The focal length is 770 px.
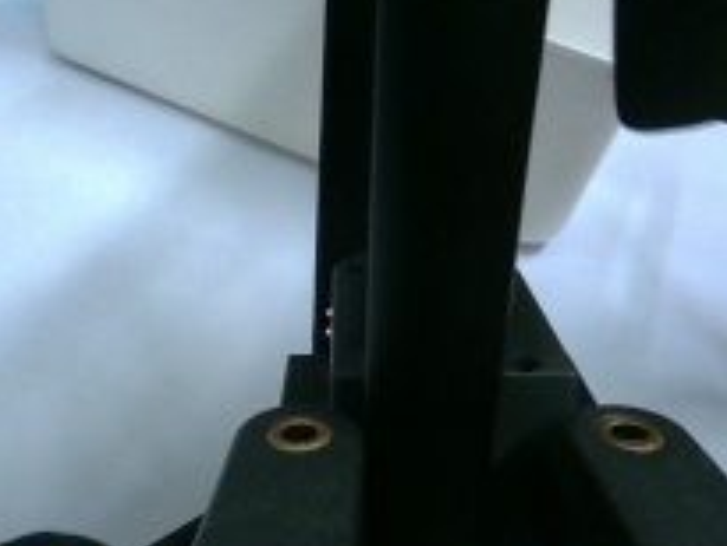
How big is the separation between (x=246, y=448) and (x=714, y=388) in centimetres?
27.7

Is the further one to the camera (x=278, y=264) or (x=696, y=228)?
(x=696, y=228)

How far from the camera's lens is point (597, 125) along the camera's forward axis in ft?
0.97

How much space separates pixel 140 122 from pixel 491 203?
1.041 ft

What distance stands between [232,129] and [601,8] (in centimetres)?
18.4

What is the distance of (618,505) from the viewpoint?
0.212 ft

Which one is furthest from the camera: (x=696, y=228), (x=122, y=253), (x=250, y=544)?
(x=696, y=228)

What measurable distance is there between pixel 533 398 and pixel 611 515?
2.0 cm

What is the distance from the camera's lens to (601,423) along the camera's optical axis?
0.08m

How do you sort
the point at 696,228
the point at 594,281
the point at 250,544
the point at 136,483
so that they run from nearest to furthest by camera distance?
the point at 250,544, the point at 136,483, the point at 594,281, the point at 696,228

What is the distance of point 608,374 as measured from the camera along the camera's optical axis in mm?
298

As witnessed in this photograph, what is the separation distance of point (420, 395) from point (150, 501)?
167 mm

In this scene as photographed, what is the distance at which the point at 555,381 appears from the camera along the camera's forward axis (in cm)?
8.4

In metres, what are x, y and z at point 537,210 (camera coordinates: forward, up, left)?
(0.329, 0.026, -0.074)

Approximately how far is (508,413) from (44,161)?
287mm

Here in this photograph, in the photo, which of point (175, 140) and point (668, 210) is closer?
point (175, 140)

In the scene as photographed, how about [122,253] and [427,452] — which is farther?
[122,253]

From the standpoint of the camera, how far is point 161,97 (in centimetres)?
37.2

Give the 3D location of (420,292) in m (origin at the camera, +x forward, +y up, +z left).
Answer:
(0.069, -0.002, -0.005)

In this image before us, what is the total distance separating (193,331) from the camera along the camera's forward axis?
0.27 metres

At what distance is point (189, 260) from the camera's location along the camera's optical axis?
0.29 metres

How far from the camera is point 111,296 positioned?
272 millimetres

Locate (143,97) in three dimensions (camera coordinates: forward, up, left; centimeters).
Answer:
(37.0, 8.4, 10.6)
